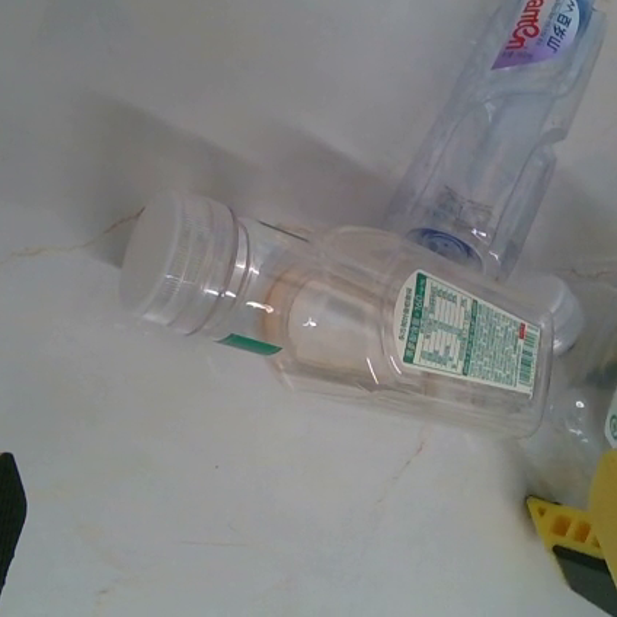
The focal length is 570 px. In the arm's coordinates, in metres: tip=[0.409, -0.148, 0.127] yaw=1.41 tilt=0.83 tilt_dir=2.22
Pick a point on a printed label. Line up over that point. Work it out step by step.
Printed label: pixel (454, 333)
Spot straight below the gripper: (100, 411)
Error right in the image ≈ 0.098 m
Error up in the image ≈ 0.023 m
Image right, in the arm's axes = (cos(yaw), sin(yaw)) = (cos(1.41), sin(1.41)) = (0.160, 0.987)
Image up, in the arm's axes = (-sin(yaw), cos(yaw)) = (-0.987, 0.160)
Move = error right × image right + error up × image up = 0.098 × (0.160, 0.987) + 0.023 × (-0.987, 0.160) = (-0.007, 0.100) m
Target = tip + move = (0.409, -0.148) + (-0.007, 0.100) = (0.402, -0.048) m
Length of the move = √((-0.007)² + 0.100²) = 0.100 m
Already lined up (within 0.02 m)? 0.100 ≥ 0.02, so no
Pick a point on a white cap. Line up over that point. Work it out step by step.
White cap: pixel (179, 261)
Spot straight below the gripper: (100, 411)
Error right in the image ≈ 0.006 m
Error up in the image ≈ 0.044 m
Image right, in the arm's axes = (cos(yaw), sin(yaw)) = (cos(1.41), sin(1.41)) = (0.160, 0.987)
Image up, in the arm's axes = (-sin(yaw), cos(yaw)) = (-0.987, 0.160)
Move = error right × image right + error up × image up = 0.006 × (0.160, 0.987) + 0.044 × (-0.987, 0.160) = (-0.042, 0.013) m
Target = tip + move = (0.409, -0.148) + (-0.042, 0.013) = (0.367, -0.135) m
Length of the move = √((-0.042)² + 0.013²) = 0.044 m
Already lined up (within 0.02 m)? 0.044 ≥ 0.02, so no
